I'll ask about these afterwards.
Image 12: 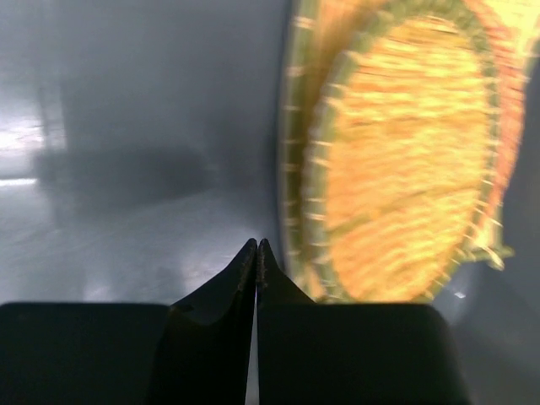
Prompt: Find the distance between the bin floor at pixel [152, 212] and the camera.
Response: about 16.2 cm

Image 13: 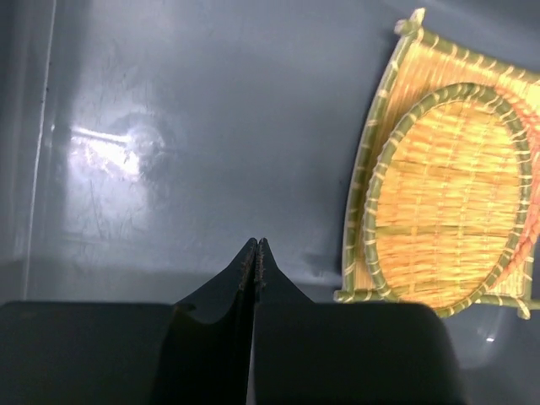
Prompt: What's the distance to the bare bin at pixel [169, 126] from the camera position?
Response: about 21.9 cm

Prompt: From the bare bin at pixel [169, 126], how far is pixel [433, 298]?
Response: about 23.6 cm

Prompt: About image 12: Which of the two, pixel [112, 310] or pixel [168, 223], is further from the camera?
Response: pixel [168, 223]

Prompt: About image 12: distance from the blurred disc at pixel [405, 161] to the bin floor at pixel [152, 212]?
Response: about 14.1 cm

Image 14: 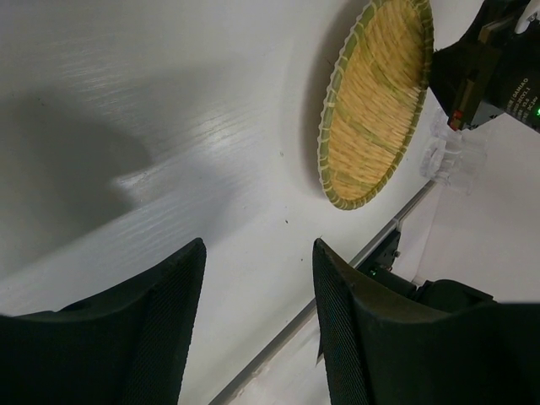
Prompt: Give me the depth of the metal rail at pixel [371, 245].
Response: about 44.5 cm

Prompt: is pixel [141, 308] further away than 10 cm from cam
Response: no

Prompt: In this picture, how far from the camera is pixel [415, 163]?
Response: about 46.5 cm

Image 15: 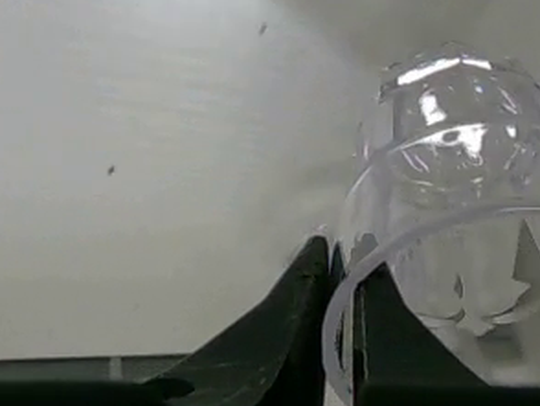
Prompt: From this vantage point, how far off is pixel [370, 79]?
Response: about 19.9 cm

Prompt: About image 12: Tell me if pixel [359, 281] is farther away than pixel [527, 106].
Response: no

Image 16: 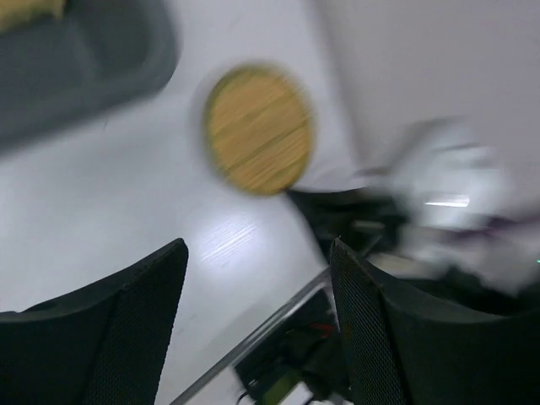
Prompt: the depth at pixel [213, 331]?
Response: about 45.3 cm

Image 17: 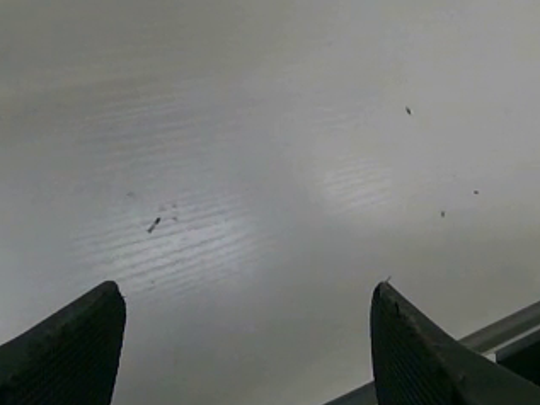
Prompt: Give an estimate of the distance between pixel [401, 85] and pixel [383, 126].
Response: about 2.0 cm

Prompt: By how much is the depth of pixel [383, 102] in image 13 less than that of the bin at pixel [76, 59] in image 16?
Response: 8.2 cm

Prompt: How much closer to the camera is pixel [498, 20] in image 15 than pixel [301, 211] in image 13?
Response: 6.8 cm

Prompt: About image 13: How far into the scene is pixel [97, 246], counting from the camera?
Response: about 22.3 cm

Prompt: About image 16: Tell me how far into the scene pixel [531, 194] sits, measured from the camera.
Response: about 42.1 cm

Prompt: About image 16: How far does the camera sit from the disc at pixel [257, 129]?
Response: about 45.0 cm

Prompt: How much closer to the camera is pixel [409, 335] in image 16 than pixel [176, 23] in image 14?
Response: 7.4 cm

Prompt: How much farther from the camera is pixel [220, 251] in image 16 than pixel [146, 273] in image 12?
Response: 27.7 cm

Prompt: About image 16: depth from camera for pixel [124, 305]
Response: about 8.4 cm

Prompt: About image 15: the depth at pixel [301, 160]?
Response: about 21.8 cm

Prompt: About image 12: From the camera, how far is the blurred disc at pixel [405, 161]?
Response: about 19.1 cm

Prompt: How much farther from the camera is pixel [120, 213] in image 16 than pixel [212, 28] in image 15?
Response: 19.0 cm

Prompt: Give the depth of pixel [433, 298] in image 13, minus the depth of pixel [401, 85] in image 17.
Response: -4.5 cm

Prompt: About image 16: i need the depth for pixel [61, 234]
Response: about 33.8 cm

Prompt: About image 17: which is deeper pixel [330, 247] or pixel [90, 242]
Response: pixel [330, 247]

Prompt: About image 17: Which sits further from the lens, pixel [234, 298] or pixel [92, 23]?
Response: pixel [234, 298]

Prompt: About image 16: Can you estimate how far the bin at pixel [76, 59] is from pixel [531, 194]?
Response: about 55.3 cm

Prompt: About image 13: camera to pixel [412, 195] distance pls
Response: about 24.4 cm

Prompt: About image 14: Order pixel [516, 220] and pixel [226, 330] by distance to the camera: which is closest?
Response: pixel [226, 330]

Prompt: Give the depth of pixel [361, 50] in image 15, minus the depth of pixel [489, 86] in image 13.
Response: -5.0 cm

